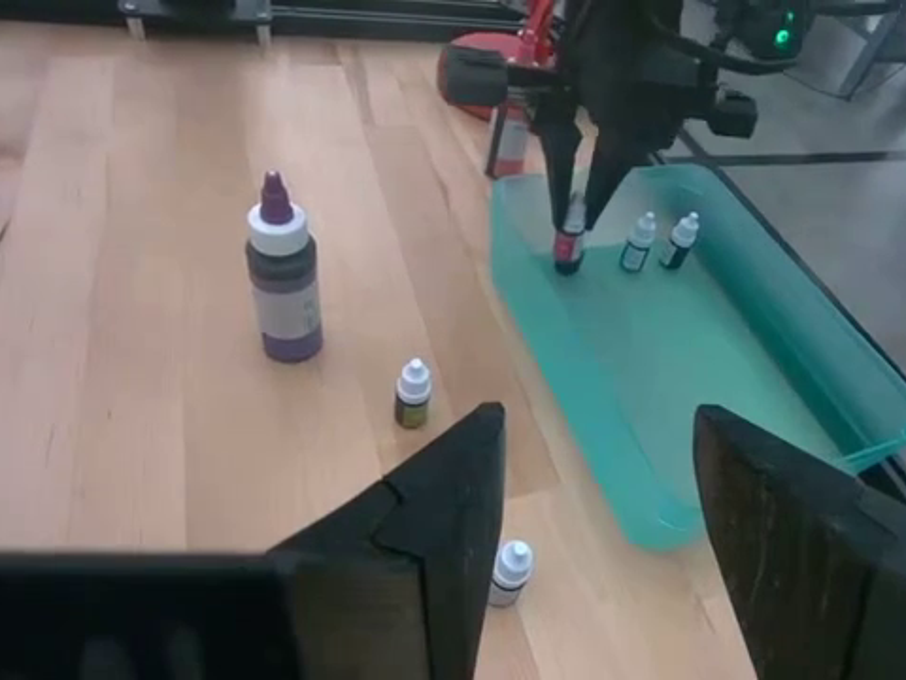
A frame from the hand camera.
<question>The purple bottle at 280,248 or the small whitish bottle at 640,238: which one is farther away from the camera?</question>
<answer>the small whitish bottle</answer>
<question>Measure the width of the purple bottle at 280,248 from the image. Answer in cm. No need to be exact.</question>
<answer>3 cm</answer>
